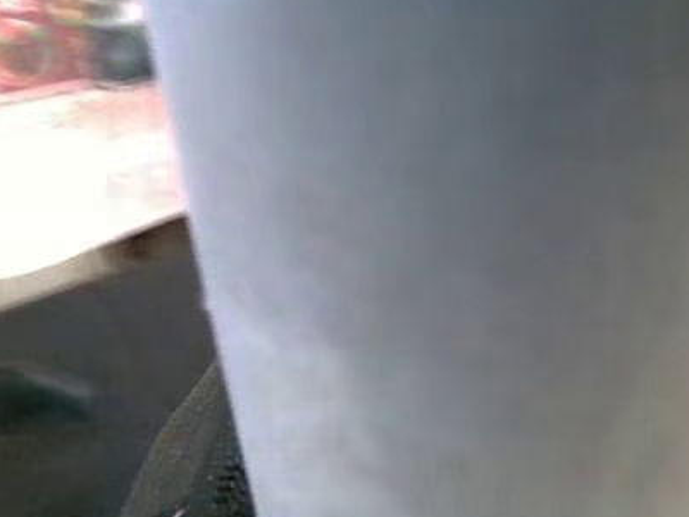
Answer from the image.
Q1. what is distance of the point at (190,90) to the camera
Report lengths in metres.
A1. 0.054

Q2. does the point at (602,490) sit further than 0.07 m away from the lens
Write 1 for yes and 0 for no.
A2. 0

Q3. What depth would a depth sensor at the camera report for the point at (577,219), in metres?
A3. 0.045

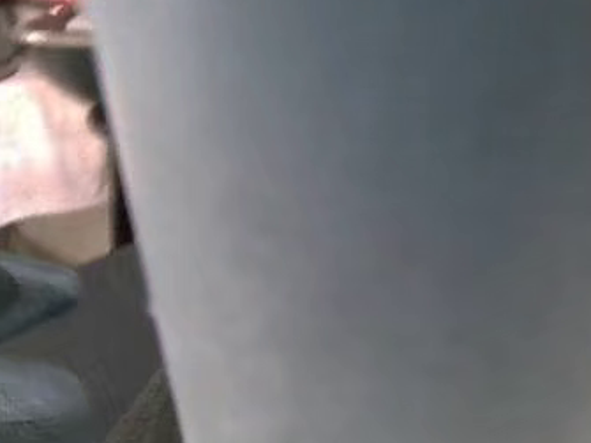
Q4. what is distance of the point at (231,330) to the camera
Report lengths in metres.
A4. 0.058

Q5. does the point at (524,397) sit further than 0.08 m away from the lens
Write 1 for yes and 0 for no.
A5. 0

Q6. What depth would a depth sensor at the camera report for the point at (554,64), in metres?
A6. 0.043

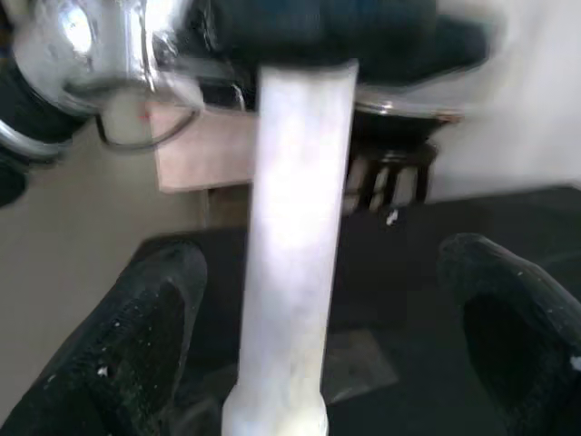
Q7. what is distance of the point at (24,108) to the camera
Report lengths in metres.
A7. 0.226

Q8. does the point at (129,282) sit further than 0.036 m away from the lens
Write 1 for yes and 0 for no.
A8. 1

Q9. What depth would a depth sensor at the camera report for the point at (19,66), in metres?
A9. 0.214

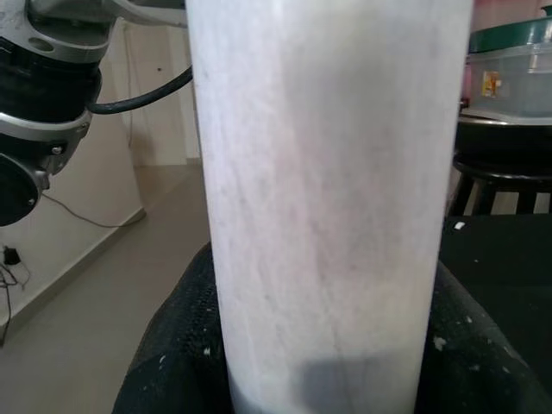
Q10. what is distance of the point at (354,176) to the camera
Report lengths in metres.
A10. 0.049

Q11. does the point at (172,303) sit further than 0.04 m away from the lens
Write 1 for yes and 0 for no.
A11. 1

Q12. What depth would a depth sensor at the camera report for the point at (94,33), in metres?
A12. 0.196

